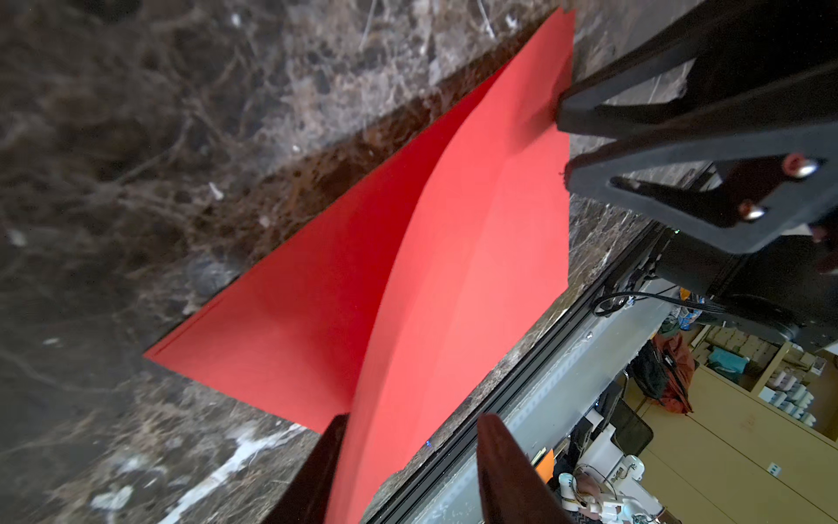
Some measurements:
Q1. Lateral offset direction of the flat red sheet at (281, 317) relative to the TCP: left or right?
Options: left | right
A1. left

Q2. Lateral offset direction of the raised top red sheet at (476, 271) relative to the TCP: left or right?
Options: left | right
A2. right

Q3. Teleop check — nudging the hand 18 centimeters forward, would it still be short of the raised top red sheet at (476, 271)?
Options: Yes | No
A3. No

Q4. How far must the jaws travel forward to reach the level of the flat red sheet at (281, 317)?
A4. 2.1 centimeters

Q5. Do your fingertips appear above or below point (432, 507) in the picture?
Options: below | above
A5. above

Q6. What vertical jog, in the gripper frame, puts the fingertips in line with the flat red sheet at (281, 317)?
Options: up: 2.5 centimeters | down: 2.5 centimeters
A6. up: 2.5 centimeters

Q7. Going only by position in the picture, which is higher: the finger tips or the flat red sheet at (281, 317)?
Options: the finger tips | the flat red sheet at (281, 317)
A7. the flat red sheet at (281, 317)

